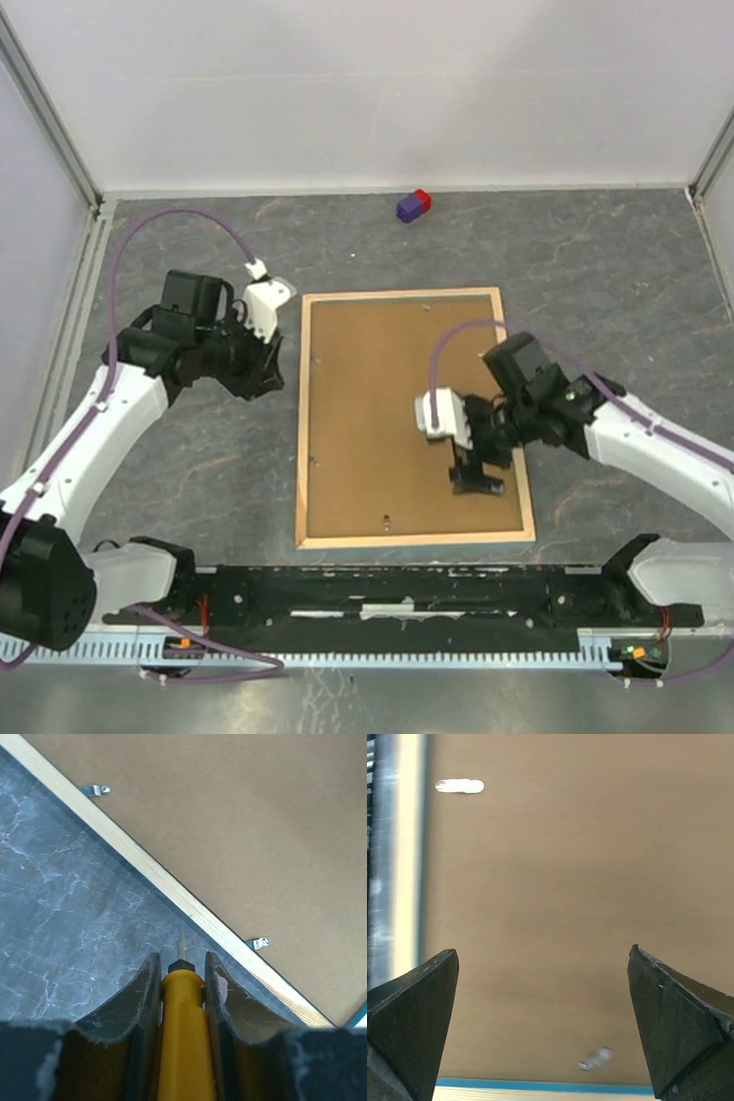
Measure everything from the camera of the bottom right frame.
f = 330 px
> distance from fingertips to the backing board at 606,871?
[a] 127 mm [b] 90 mm [c] 63 mm [d] 180 mm
[b] 90 mm
